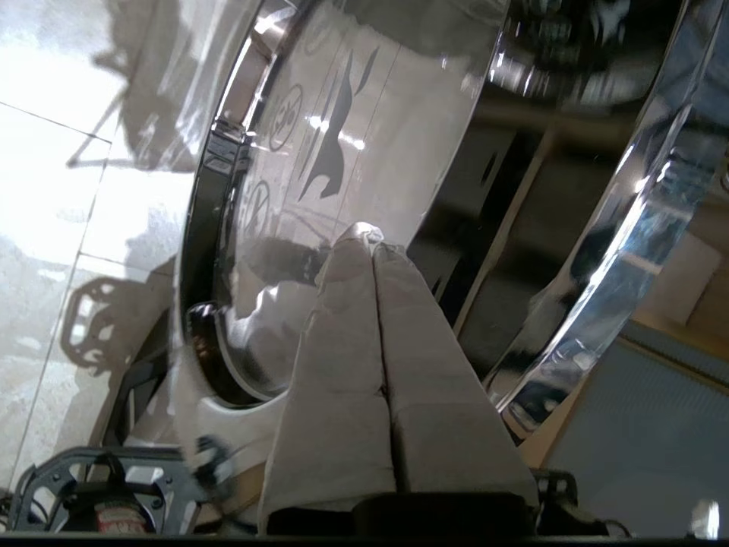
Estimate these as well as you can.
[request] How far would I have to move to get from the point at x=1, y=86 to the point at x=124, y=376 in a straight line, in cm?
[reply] 55.7 cm
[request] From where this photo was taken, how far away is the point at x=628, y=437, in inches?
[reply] 55.8 in
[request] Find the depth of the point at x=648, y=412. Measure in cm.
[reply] 139.5 cm
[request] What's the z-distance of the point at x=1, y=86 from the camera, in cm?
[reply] 73.5 cm
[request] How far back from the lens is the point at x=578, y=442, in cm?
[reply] 152.2 cm
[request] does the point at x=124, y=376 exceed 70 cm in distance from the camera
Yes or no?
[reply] yes
